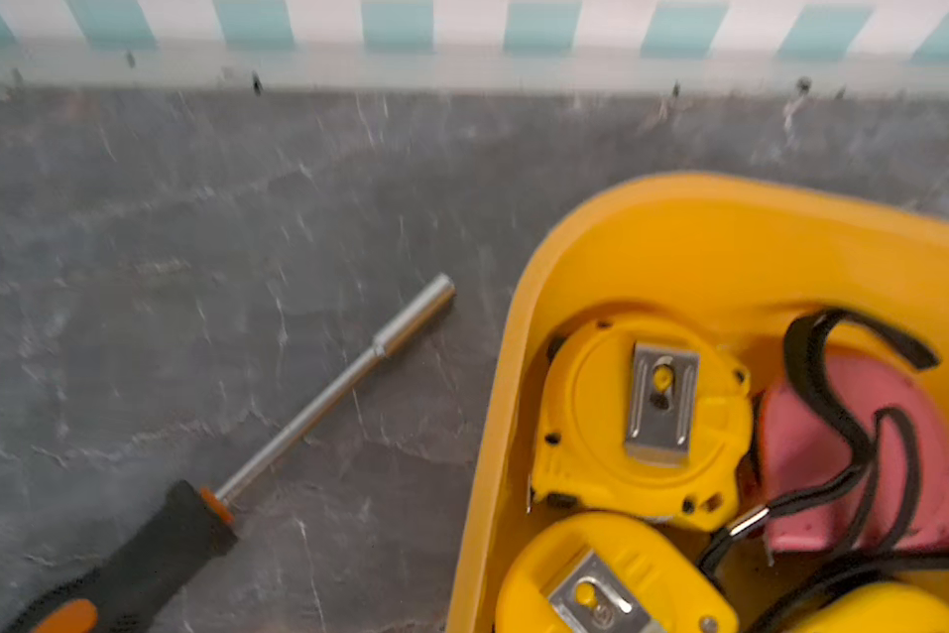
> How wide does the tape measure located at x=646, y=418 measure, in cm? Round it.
approximately 6 cm
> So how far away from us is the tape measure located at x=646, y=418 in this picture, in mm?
approximately 193 mm
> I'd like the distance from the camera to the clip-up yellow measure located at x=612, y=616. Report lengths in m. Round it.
approximately 0.18 m
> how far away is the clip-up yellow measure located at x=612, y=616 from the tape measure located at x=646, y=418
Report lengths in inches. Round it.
approximately 2 in
